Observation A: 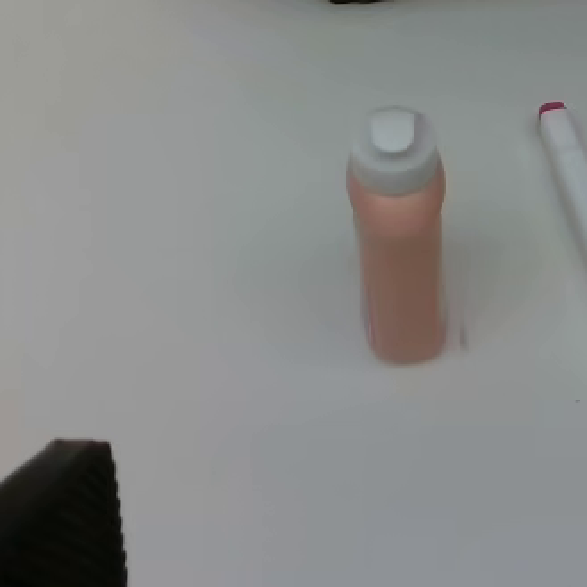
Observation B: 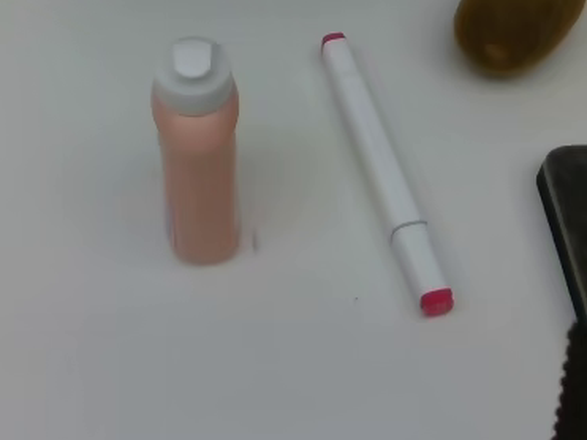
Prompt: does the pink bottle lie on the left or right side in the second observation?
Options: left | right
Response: left

